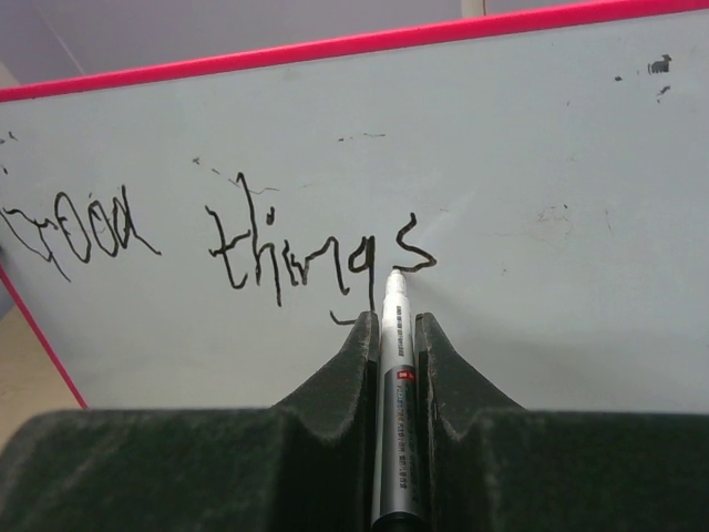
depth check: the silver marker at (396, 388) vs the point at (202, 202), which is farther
The point at (202, 202)

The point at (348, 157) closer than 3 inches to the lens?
No

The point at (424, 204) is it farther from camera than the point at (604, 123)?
Yes

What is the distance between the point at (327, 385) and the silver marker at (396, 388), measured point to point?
0.5 inches

